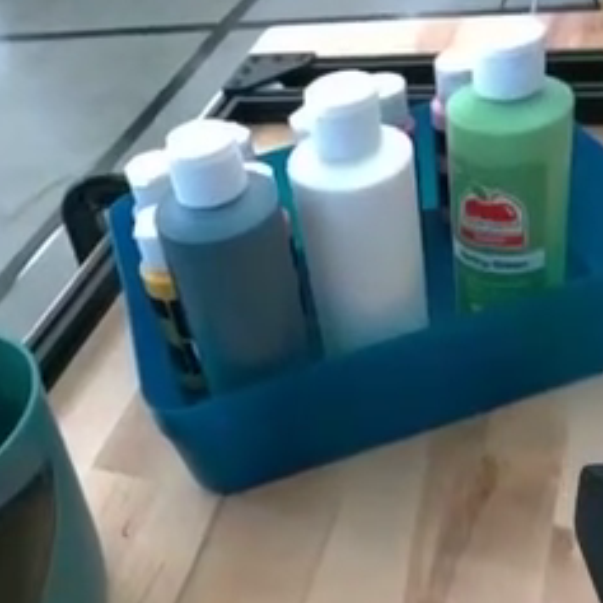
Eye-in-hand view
After a pan to centre the green bottle at <510, 115> that goes twice as far as needed, on which side of centre does the green bottle at <510, 115> end up, left or right?
Answer: left
With left and right reversed by mistake, which of the green bottle at <510, 115> or the white bottle at <352, 176> would be picked as 'the one on the left'?
Answer: the green bottle
If the white bottle at <352, 176> and the grey-blue bottle at <222, 217> swapped places, would the white bottle at <352, 176> end up farther left in the picture?
Answer: yes
If the image were displayed upside down on a monitor, which of the green bottle at <510, 115> or the grey-blue bottle at <222, 217> would a viewer see further down the screen?
Answer: the green bottle
